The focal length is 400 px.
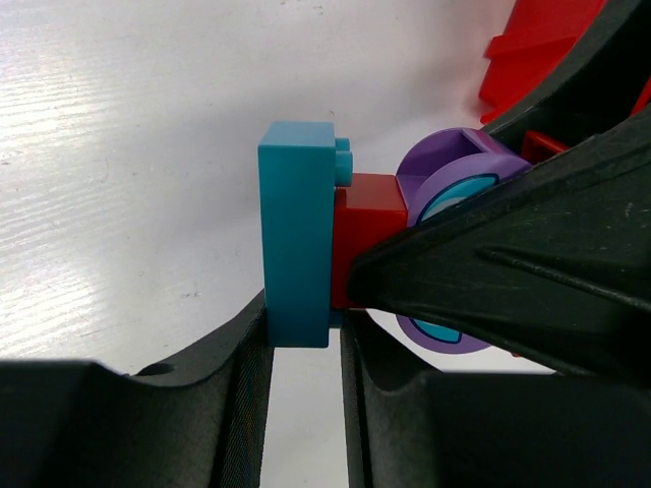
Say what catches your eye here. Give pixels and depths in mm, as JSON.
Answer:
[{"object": "teal-blue brick", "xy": [297, 234], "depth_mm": 111}, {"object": "red brick", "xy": [366, 218], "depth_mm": 109}]

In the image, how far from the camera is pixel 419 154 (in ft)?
0.432

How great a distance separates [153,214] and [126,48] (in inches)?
3.29

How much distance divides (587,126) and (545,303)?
0.206 ft

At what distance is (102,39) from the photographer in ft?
0.620

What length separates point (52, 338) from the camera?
0.700 feet

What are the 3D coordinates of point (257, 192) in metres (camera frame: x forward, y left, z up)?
(0.240, 0.040, 0.033)

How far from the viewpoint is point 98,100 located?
19.5 centimetres

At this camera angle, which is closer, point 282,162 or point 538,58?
point 282,162

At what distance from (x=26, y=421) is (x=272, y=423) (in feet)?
0.926

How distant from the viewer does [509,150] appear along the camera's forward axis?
0.111m

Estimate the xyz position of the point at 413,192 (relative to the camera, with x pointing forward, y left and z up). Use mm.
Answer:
(119, -27, 16)

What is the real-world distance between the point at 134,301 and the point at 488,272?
0.647ft

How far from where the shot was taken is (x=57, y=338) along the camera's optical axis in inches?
8.44

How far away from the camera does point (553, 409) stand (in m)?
0.033

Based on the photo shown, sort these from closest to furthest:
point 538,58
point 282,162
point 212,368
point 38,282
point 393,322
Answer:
1. point 212,368
2. point 282,162
3. point 38,282
4. point 538,58
5. point 393,322

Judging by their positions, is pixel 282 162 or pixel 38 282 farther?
pixel 38 282

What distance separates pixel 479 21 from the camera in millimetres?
276
